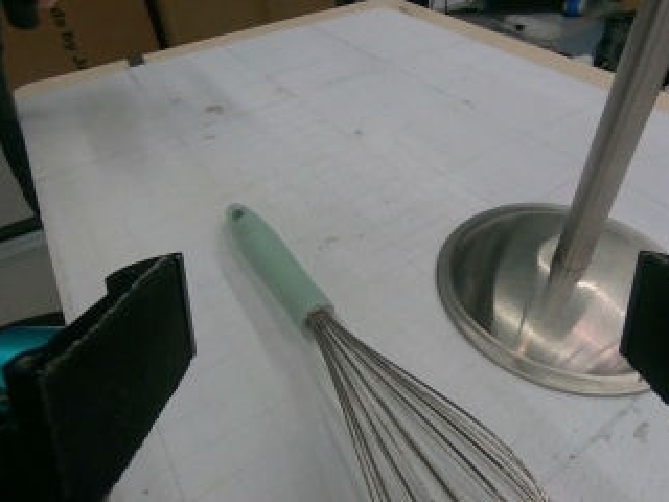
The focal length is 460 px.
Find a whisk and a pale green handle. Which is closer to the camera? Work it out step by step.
Whisk: at (433, 457), depth ≈ 19.8 cm
Pale green handle: at (266, 254), depth ≈ 26.6 cm
Depths: 19.8 < 26.6
Closer to the camera: whisk
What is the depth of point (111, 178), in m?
0.38
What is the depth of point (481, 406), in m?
0.21
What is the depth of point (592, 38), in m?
2.30
